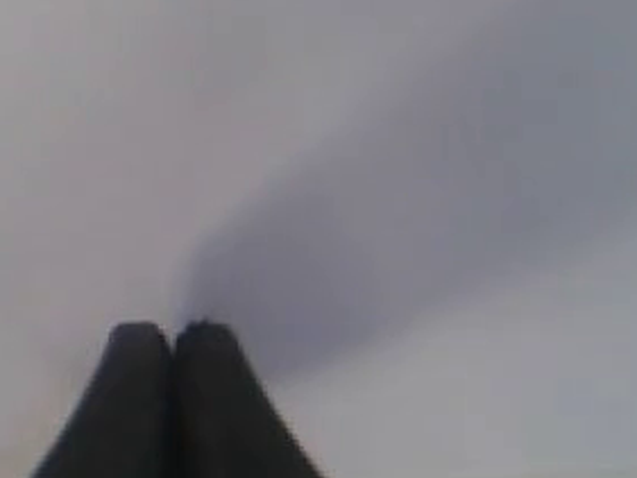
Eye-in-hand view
The range from the camera to pixel (499, 263) is 14.6 centimeters.
Along the camera's viewing axis, pixel (239, 243) is 13.1 centimeters out.
From the lens, pixel (128, 195) is about 12.3 centimeters away.
Of pixel (606, 157) and pixel (182, 3), the camera is closer to pixel (182, 3).
Taking depth into account, pixel (128, 195) and pixel (239, 243) are 1.5 centimeters apart.
As the crow flies, pixel (606, 157) to pixel (499, 263) is 1.9 centimeters.
